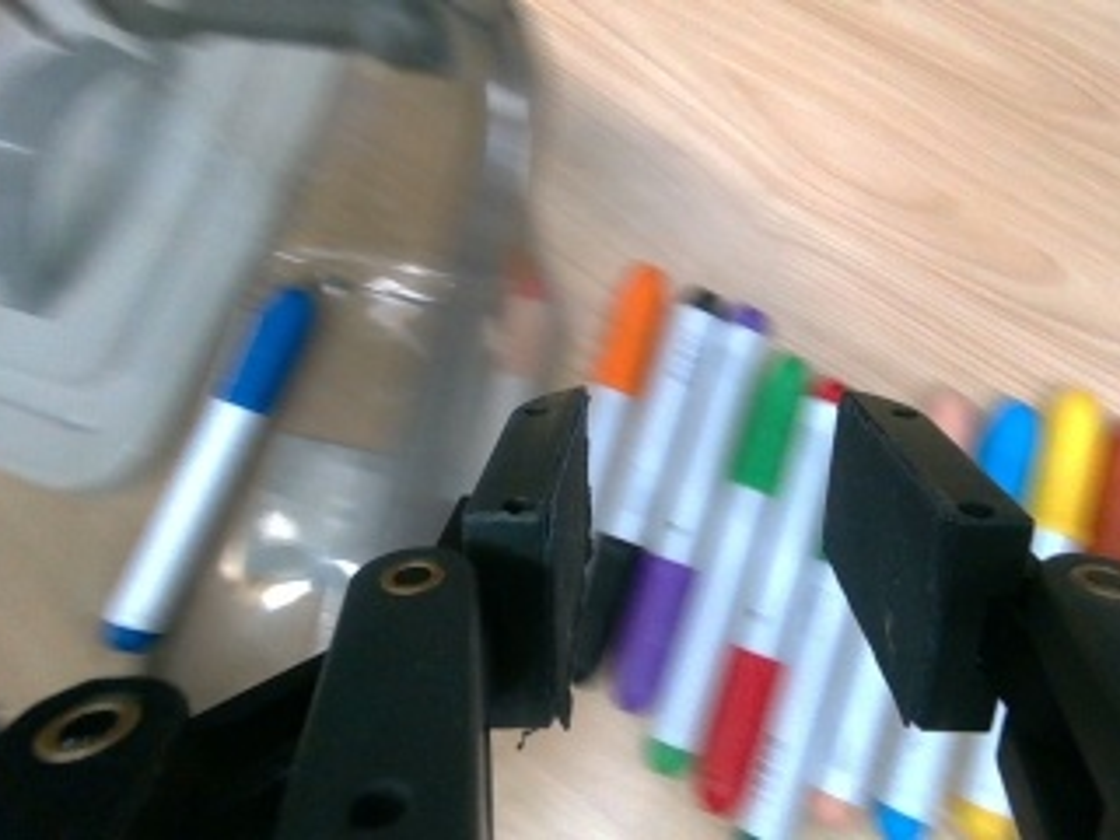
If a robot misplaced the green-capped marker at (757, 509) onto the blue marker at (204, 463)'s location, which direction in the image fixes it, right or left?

right

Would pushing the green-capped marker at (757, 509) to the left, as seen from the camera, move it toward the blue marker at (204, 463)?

yes

